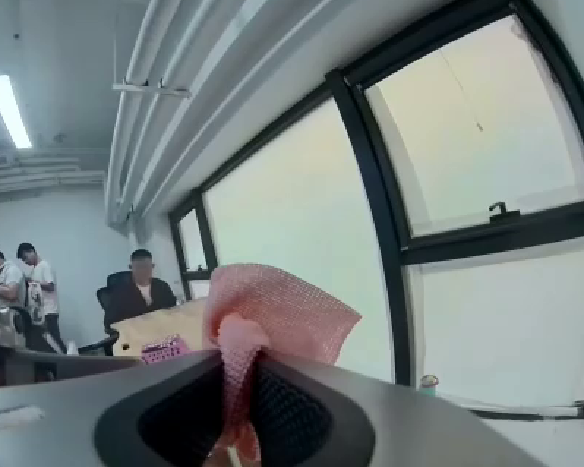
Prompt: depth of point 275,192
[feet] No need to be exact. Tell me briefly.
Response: The depth of point 275,192 is 5 feet.

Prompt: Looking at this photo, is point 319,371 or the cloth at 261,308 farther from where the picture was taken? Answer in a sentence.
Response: Of point 319,371 and the cloth at 261,308, the camera is farther from the cloth at 261,308.

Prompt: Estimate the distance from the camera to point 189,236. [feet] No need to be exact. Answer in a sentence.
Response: The distance from the camera to point 189,236 comes out to 8 feet.

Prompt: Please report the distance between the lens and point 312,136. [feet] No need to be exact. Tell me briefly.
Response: Point 312,136 lies at roughly 4 feet from the camera.

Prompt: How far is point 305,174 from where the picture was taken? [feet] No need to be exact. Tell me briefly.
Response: Along the camera's viewing axis, point 305,174 is 4 feet out.

